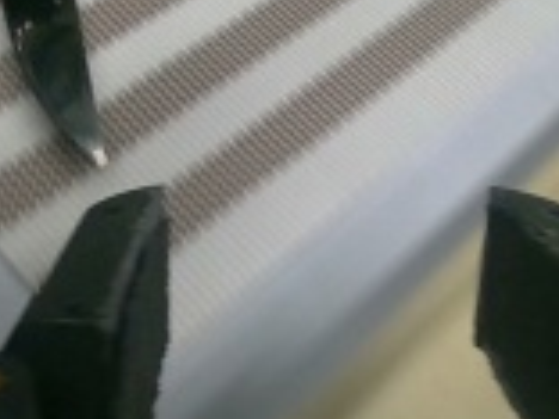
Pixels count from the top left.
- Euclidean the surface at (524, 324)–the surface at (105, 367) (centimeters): 5
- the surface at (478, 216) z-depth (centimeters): 16
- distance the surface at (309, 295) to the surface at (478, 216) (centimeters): 4
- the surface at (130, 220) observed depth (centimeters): 9
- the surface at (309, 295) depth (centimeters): 14
